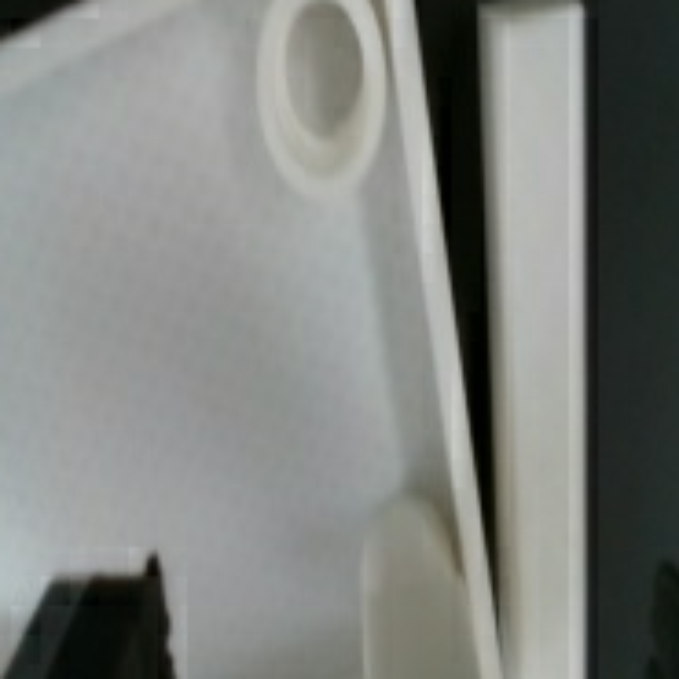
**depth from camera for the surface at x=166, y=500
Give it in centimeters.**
20.4 centimeters.

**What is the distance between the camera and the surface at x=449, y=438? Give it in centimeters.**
19.7 centimeters.

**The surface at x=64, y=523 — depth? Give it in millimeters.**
206 millimeters.

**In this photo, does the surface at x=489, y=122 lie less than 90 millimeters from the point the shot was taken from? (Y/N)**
N.

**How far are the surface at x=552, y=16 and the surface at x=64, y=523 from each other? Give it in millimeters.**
181 millimeters.

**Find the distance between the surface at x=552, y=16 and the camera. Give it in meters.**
0.147 meters.

